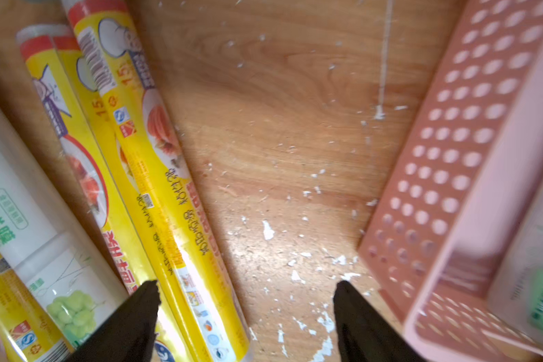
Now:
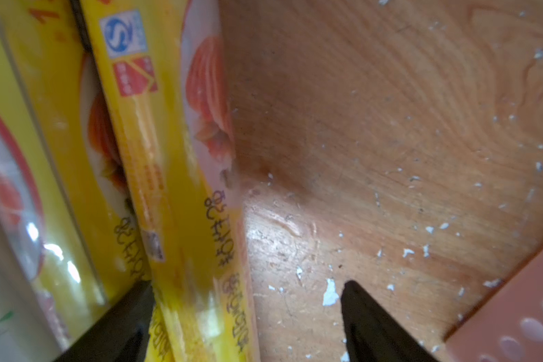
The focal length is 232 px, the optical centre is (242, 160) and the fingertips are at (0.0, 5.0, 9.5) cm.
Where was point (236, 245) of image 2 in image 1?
[188, 195]
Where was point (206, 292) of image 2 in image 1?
[175, 219]
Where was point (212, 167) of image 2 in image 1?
[165, 158]
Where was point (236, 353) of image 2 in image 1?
[200, 255]
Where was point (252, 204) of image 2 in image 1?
[204, 183]
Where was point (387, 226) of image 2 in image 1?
[286, 179]
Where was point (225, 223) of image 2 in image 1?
[178, 183]
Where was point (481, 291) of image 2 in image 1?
[367, 209]
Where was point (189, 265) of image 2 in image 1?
[165, 206]
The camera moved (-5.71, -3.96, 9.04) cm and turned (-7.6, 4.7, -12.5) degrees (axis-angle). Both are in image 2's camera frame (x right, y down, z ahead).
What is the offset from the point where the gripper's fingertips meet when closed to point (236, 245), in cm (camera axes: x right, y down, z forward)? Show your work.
Same point in image 1: (188, 195)
Lens distortion: small
With the camera's turn undone = (188, 195) rotated by (7.6, -4.7, 12.5) degrees = (165, 150)
Disparity in y = 150 - 245 = -95 px
Pixels from centre = 150 - 160 = -10 px
Depth = (focal length * move down - pixels from centre * move ahead) / disparity = (232 * (-3.96) - (-10) * 9.04) / (-95) = (-918.72 - (-90.4)) / (-95) = -828.32 / (-95) = 8.7 cm
Right of the camera ~ -0.2 cm
Down from the camera ~ 3.0 cm
From the fingertips = (right, down, depth) - fingertips = (-0.2, 3.0, 8.7) - (0.0, 5.0, 9.5) = (-0.2, -2.0, -0.8) cm
Between the fingers? no
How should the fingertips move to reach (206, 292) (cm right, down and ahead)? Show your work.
Same point in image 1: (175, 219)
Lens distortion: small
With the camera's turn undone = (175, 219) rotated by (7.6, -4.7, 12.5) degrees = (147, 171)
Disparity in y = 171 - 292 = -121 px
Pixels from centre = 171 - 160 = 11 px
Depth = (focal length * move down - pixels from centre * move ahead) / disparity = (232 * (-3.96) - 11 * 9.04) / (-121) = (-918.72 - 99.44) / (-121) = -1018.16 / (-121) = 8.4 cm
Right of the camera ~ -1.3 cm
Down from the camera ~ 4.5 cm
From the fingertips = (right, down, depth) - fingertips = (-1.3, 4.5, 8.4) - (0.0, 5.0, 9.5) = (-1.3, -0.5, -1.1) cm
Between the fingers? yes
